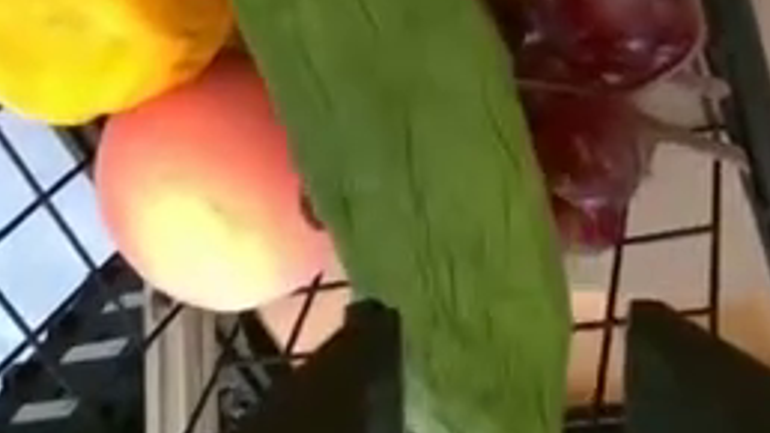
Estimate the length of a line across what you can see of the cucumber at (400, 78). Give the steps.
Physical size ~ 3.5 cm
Endpoints: (287, 124), (500, 38)
Size in the image = sqrt((500 - 287)**2 + (124 - 38)**2) = 230 px
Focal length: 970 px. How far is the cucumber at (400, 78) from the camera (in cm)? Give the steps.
Depth = focal length * physical size / size in the image = 970 * 3.5 / 230 = 14.8 cm
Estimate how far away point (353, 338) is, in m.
0.093
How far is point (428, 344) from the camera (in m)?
0.140
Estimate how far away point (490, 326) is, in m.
0.141
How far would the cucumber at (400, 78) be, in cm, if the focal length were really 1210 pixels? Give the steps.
Depth = focal length * physical size / size in the image = 1210 * 3.5 / 230 = 18.4 cm
